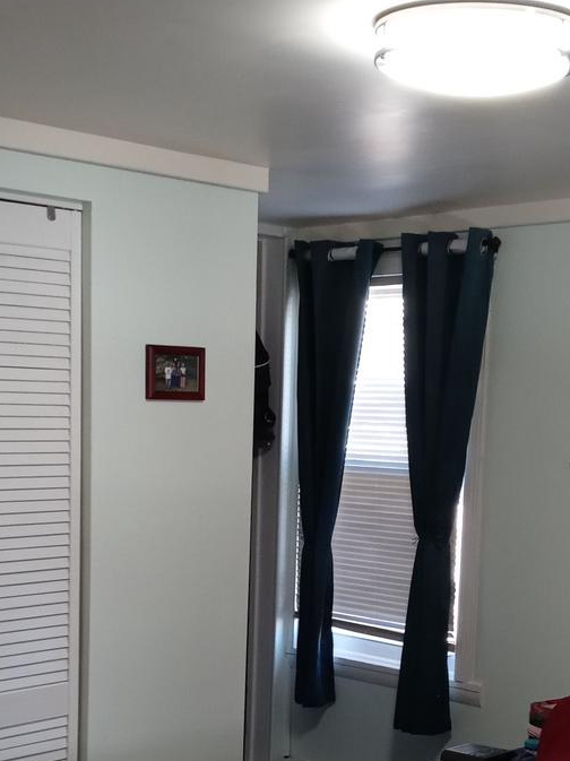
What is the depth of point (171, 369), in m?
3.562
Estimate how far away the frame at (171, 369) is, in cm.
357.2
